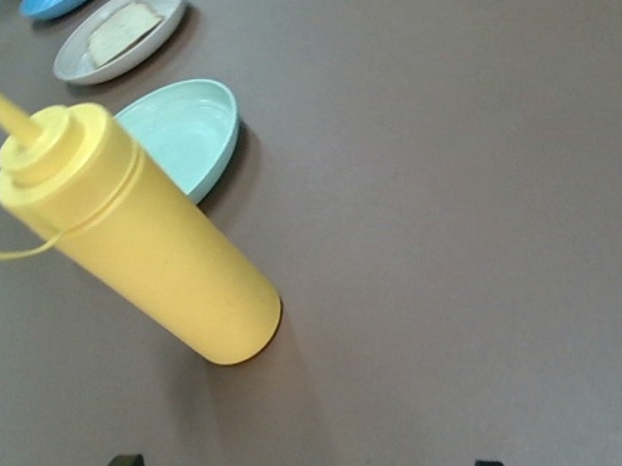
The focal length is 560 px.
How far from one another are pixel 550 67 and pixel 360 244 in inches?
7.32

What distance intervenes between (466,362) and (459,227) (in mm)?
91

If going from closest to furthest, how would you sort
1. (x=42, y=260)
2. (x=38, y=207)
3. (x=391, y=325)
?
1. (x=38, y=207)
2. (x=391, y=325)
3. (x=42, y=260)

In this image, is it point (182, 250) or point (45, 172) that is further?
point (182, 250)

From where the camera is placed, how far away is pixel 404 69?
1.517 ft

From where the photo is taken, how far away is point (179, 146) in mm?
527

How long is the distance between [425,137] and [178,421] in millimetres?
254

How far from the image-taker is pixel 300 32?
57.7 centimetres

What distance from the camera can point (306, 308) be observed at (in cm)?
35.4

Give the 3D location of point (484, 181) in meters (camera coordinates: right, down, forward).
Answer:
(0.111, -0.033, 0.352)

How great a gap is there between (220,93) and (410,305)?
0.987 feet

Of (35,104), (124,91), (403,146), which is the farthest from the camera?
(35,104)

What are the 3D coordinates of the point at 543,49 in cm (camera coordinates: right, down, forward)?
(16.9, -13.3, 40.2)

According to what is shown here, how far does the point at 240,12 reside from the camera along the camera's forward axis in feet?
2.204

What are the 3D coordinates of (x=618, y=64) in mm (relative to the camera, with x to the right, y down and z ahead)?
(203, -112, 361)

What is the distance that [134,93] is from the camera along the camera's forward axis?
0.662 metres

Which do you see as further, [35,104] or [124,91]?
[35,104]

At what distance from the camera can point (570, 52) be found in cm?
38.8

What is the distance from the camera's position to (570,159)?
331mm

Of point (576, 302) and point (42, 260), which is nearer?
point (576, 302)

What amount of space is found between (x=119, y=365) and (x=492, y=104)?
1.058ft

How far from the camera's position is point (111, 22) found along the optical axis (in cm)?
79.1

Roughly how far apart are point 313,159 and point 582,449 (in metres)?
0.285
